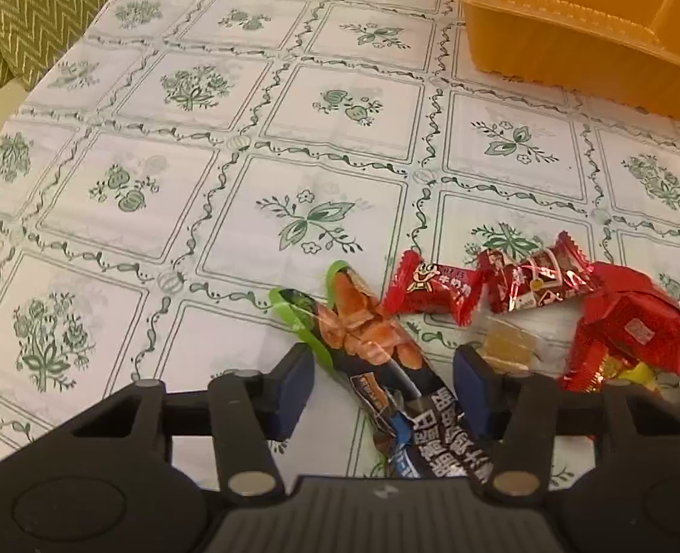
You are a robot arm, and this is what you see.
- Straight-line distance, the spot at pixel [599, 22] to the spot at pixel [531, 476]? In mm, please. Roughly is fine.
- 433 mm
- Checking: how far is the spot at pixel [70, 332] from the spot at pixel [183, 365]? In mm, please. Roughly is fine.
- 59 mm
- Judging by depth only, is the spot at pixel [599, 22] nearer to the viewer than the spot at pixel [183, 365]? (yes/no)
- No
- How much is the distance from the spot at pixel [126, 23] to the spot at pixel [18, 233]? In mm, please. Roughly is fine.
- 207 mm
- Tell me the distance from the viewpoint to the spot at pixel [531, 476]. In mm, please. Roughly is fine.
- 61 mm
